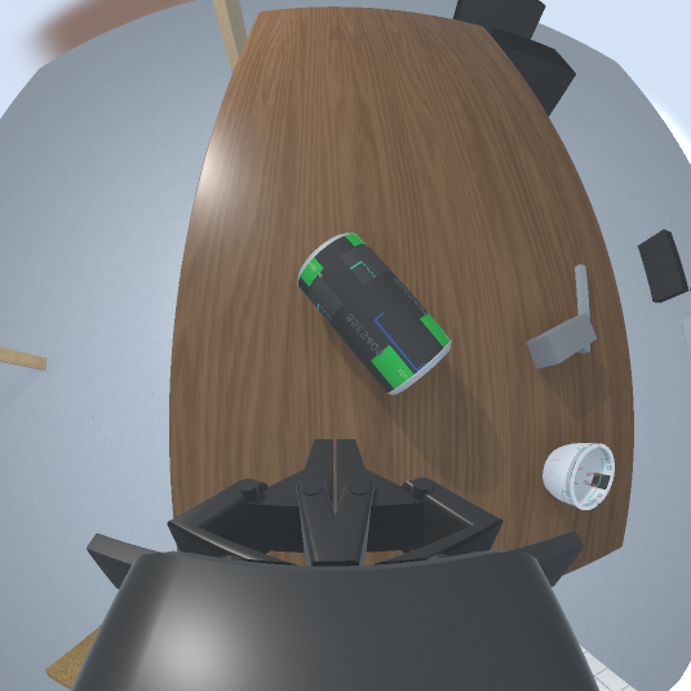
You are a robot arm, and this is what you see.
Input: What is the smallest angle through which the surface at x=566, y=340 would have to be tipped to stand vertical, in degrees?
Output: 90°.
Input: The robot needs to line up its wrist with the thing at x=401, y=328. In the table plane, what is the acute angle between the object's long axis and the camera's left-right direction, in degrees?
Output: 51°.
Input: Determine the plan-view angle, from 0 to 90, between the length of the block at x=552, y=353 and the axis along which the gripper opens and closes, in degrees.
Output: 20°.
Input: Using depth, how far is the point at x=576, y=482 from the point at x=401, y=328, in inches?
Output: 10.4 inches.
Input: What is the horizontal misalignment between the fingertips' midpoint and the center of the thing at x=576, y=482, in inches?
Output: 9.7 inches.
